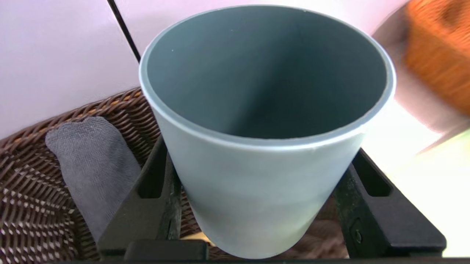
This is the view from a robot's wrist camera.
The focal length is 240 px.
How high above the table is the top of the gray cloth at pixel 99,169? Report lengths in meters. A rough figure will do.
0.11 metres
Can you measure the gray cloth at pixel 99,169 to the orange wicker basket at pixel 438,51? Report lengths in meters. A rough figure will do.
0.40 metres
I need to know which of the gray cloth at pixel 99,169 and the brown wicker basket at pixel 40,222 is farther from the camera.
the brown wicker basket
